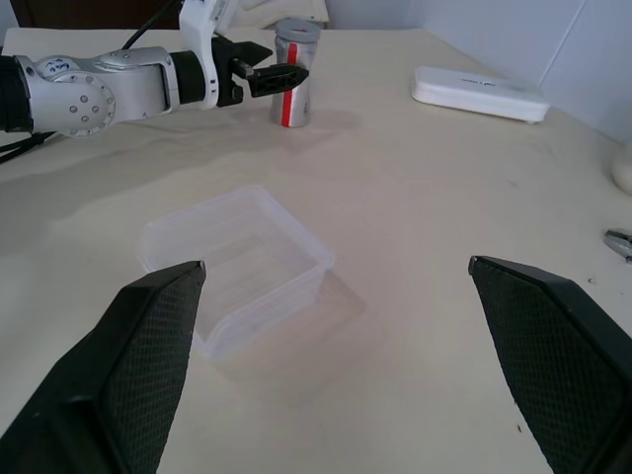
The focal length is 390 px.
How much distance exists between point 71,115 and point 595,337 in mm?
370

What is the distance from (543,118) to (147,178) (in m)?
0.613

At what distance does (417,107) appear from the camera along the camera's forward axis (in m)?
0.599

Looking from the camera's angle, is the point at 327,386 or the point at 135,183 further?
the point at 135,183

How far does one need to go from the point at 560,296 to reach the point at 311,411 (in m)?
0.200

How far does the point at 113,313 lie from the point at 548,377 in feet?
0.260

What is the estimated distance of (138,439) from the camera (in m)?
0.064

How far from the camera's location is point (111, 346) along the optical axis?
0.061 meters

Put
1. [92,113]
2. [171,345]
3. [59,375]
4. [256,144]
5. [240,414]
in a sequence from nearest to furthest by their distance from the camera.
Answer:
[59,375] → [171,345] → [240,414] → [92,113] → [256,144]

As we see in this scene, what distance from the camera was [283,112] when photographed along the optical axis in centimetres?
48.4

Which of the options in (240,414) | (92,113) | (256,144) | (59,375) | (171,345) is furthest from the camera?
(256,144)

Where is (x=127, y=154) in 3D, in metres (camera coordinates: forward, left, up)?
(0.411, 0.196, 0.086)

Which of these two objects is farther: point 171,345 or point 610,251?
point 610,251

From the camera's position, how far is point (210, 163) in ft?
1.375

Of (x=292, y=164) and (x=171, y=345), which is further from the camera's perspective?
(x=292, y=164)

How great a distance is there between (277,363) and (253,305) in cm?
4.3

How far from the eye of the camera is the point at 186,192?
37.8 centimetres

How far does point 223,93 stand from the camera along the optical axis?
403 millimetres

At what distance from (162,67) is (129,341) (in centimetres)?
35.3

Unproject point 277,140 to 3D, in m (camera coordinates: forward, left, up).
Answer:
(0.473, 0.041, 0.116)

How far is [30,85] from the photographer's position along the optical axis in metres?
0.291

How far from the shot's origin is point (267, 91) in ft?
1.379

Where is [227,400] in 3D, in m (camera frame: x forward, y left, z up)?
(0.237, 0.052, -0.101)
